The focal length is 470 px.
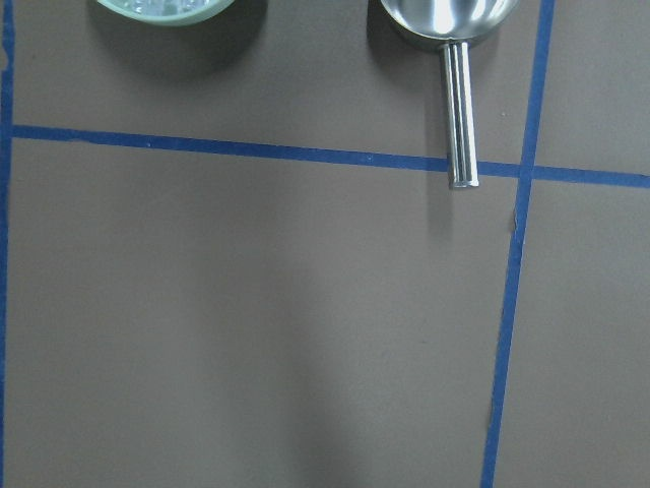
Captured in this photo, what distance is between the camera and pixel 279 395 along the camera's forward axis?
0.380 m

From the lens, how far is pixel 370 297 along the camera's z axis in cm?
37.0

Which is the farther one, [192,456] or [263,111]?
[192,456]

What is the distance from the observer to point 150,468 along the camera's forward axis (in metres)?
0.389

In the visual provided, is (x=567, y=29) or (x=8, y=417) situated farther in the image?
(x=8, y=417)

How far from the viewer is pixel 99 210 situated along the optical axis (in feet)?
1.210

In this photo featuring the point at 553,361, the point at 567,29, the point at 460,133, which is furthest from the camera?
the point at 553,361

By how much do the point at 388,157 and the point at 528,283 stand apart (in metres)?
0.147

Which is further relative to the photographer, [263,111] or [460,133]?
[263,111]

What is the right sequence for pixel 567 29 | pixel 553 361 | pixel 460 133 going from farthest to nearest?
pixel 553 361
pixel 567 29
pixel 460 133

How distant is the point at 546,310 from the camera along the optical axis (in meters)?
0.368

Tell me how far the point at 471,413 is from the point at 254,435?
17.7 cm

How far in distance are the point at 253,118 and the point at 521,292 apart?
9.74 inches

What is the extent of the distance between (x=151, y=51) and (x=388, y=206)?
215mm

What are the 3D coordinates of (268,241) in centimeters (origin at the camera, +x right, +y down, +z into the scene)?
(-4.5, -0.1, 36.8)

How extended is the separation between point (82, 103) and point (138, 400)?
239 millimetres

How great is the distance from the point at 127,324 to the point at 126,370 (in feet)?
0.125

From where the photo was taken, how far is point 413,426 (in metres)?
0.380

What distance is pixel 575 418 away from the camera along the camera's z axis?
37.6 cm

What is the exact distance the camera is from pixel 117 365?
0.381 metres

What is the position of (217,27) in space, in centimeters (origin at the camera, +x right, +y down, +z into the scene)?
(-8.1, -16.1, 35.3)

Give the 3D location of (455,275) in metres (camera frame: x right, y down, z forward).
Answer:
(0.101, 0.025, 0.367)

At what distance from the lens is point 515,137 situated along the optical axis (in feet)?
1.168
